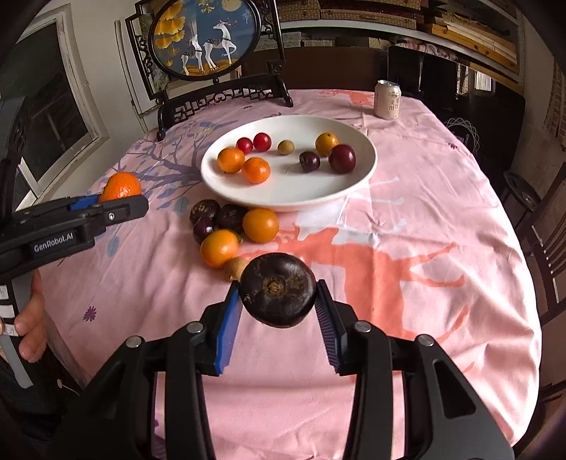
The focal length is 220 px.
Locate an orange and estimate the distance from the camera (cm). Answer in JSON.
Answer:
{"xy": [120, 187], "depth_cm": 13.5}

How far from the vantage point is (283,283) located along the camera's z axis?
0.353ft

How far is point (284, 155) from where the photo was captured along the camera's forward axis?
330mm

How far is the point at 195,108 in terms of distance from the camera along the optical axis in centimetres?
53.6

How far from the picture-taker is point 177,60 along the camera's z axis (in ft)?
1.319

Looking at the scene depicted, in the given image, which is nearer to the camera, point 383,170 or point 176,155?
point 383,170

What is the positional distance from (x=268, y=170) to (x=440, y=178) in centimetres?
26.4

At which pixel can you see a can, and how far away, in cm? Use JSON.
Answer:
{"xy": [387, 99], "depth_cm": 38.1}

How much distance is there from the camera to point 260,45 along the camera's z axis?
0.942 m

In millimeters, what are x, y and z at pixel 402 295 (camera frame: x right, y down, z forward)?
(112, 59, 171)

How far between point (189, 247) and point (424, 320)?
10.13 inches

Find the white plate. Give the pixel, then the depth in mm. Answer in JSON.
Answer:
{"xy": [353, 184], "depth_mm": 239}

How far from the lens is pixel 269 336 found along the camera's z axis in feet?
0.553

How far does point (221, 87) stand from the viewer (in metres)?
0.500

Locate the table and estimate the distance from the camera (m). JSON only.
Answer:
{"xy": [424, 247], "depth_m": 0.197}

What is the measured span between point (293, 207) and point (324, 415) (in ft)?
0.635

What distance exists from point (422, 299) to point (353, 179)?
0.541 feet

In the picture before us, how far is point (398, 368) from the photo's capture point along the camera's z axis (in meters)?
0.063

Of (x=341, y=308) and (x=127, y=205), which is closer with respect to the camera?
(x=341, y=308)

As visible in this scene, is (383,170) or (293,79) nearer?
(383,170)

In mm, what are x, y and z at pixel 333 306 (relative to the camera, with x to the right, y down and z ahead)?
(24, 34, 91)
